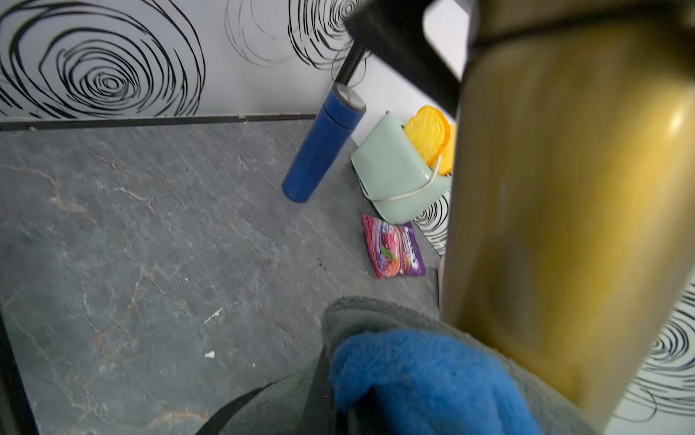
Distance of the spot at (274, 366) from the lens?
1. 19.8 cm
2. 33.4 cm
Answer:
2.
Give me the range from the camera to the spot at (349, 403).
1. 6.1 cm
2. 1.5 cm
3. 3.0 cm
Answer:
1.
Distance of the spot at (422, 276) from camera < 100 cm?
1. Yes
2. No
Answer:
1.
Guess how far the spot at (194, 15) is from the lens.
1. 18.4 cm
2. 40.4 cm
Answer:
2.
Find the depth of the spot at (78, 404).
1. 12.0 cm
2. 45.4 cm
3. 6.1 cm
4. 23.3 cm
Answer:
4.
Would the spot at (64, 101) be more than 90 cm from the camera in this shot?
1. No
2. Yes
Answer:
1.
